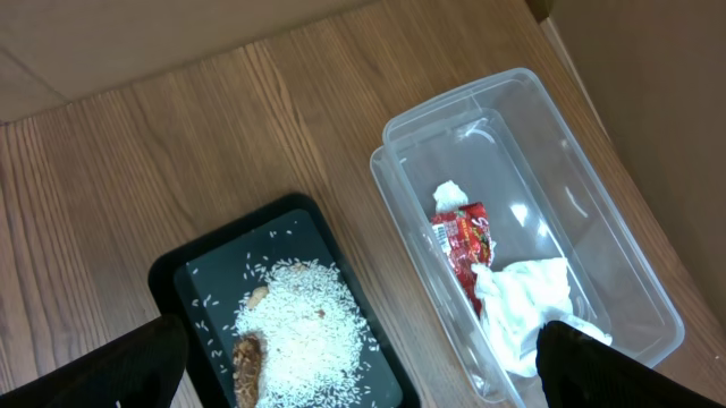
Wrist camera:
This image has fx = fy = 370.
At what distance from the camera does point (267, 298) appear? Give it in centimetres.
Around 40.6 centimeters.
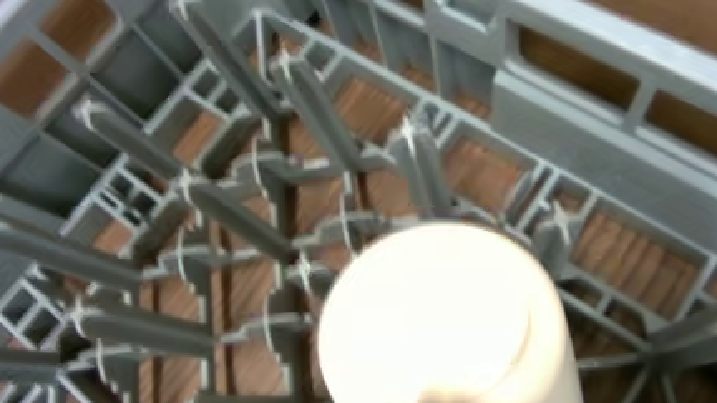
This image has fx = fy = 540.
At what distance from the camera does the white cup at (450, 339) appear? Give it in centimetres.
Around 10.9 centimeters.
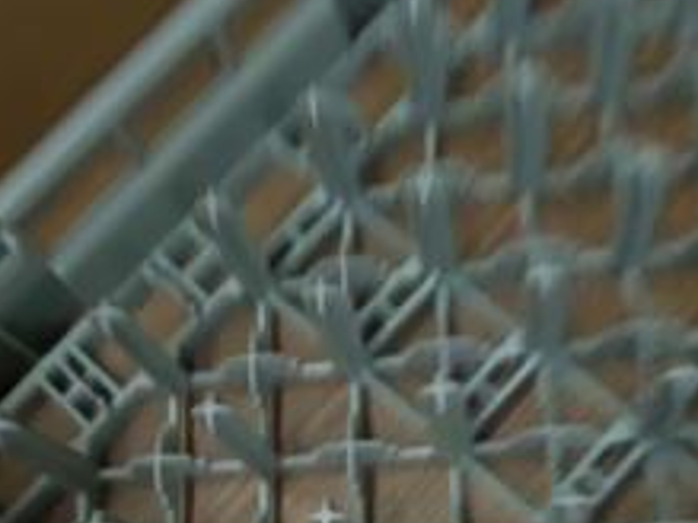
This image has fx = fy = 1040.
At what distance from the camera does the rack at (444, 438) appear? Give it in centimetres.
Around 39.5 centimeters.
